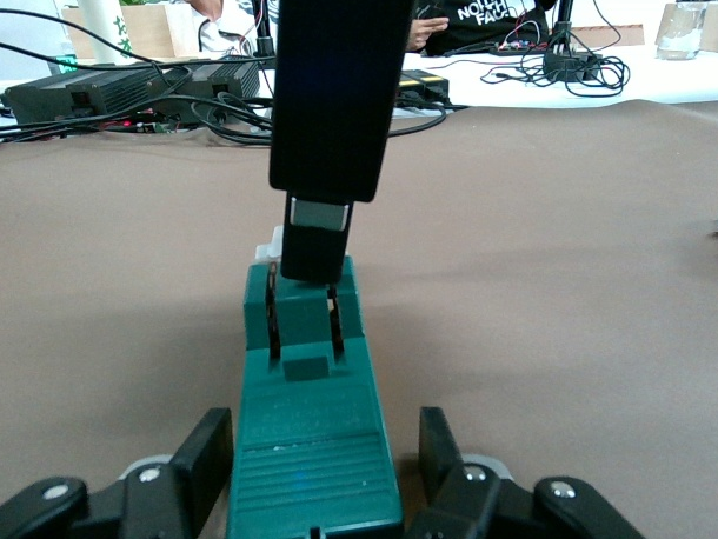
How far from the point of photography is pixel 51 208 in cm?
36.6

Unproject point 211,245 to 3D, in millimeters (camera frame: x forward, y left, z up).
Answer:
(298, 96, 16)

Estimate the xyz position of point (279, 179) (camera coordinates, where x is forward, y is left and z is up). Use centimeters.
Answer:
(13.3, 2.3, 2.6)

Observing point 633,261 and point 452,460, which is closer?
point 452,460

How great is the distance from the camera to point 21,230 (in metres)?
0.334

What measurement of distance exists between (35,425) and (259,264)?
0.107 metres

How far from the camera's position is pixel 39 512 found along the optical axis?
0.317 ft

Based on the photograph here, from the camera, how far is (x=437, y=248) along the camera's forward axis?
0.281 meters

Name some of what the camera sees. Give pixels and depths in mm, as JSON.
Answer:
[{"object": "green load switch", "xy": [313, 450], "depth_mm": 125}]

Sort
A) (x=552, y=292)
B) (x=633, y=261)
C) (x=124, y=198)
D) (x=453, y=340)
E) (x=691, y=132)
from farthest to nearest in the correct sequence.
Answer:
(x=691, y=132)
(x=124, y=198)
(x=633, y=261)
(x=552, y=292)
(x=453, y=340)

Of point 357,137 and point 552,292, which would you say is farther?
point 552,292

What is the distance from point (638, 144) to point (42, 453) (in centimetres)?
51.4

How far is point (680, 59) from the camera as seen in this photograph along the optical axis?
0.941 metres

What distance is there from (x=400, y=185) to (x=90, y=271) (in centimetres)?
23.2

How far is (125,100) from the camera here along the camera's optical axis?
61.8 cm

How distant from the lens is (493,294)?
235 mm

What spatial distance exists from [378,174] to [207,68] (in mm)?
622

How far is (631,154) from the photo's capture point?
1.366ft
